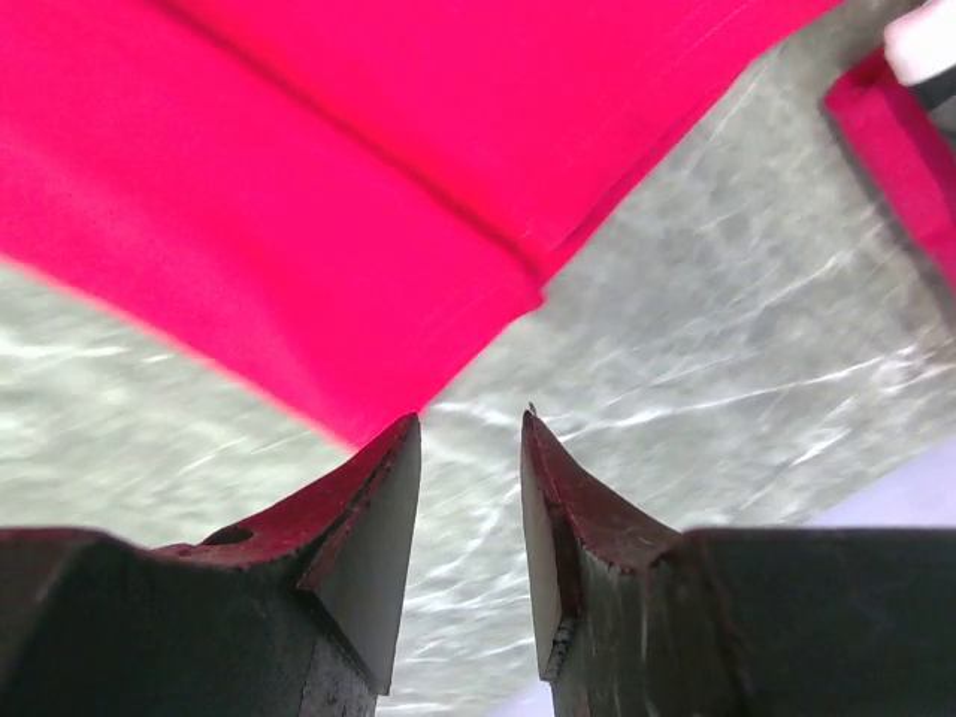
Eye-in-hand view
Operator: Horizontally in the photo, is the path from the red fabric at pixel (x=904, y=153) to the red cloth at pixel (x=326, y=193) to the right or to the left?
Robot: left
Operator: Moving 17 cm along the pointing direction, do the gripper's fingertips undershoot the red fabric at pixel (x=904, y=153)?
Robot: no
